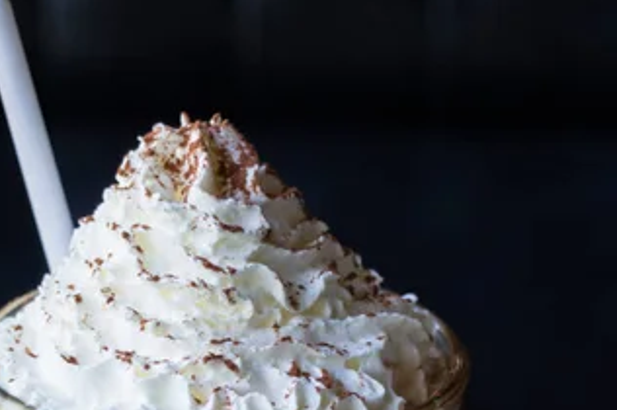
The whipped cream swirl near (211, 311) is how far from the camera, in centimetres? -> 41.9 cm
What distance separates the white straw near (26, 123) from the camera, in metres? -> 0.454 m
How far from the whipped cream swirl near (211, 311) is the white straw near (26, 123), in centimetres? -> 6.3 cm
